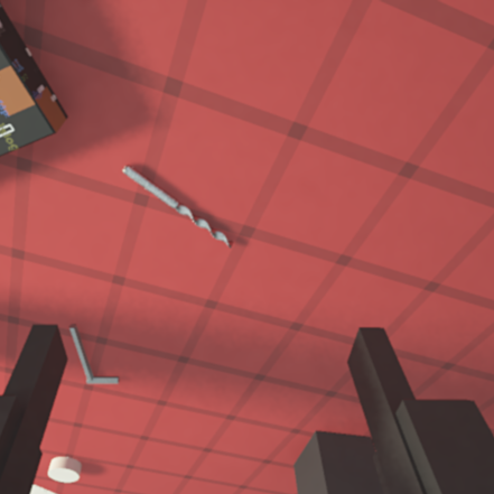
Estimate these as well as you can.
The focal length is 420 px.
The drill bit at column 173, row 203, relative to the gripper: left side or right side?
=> In this image, the drill bit at column 173, row 203 sits on the gripper's left.
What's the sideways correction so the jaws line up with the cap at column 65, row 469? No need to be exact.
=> The left/right displacement of the cap at column 65, row 469 relative to the tool tip is 0.13 metres to the left.
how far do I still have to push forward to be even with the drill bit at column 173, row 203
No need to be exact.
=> To be level with the drill bit at column 173, row 203, the gripper must still advance 0.09 metres.
